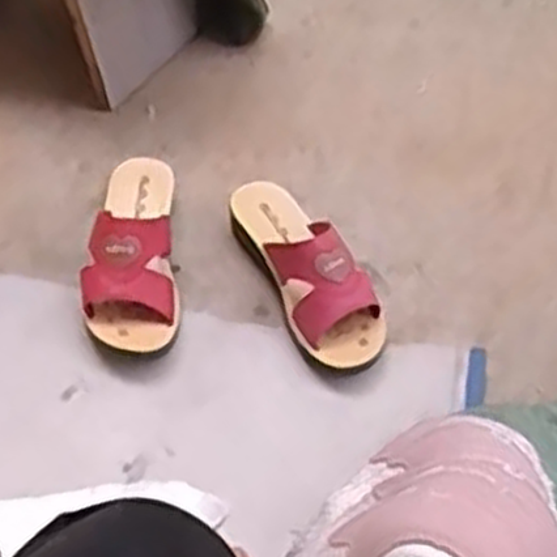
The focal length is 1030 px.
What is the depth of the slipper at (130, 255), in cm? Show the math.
Opposite edges: (127, 159), (136, 353)
True size across the view: about 18.5 cm
Size in pixels = sqrt((136 - 127)^2 + (353 - 159)^2) = 194 px
Depth = focal length * true size / size in pixels = 1030 * 18.5 / 194 = 98.2 cm
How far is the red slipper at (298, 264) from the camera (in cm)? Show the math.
Opposite edges: (258, 181), (364, 368)
True size across the view: about 20.3 cm
Size in pixels = sqrt((364 - 258)^2 + (368 - 181)^2) = 215 px
Depth = focal length * true size / size in pixels = 1030 * 20.3 / 215 = 97.3 cm
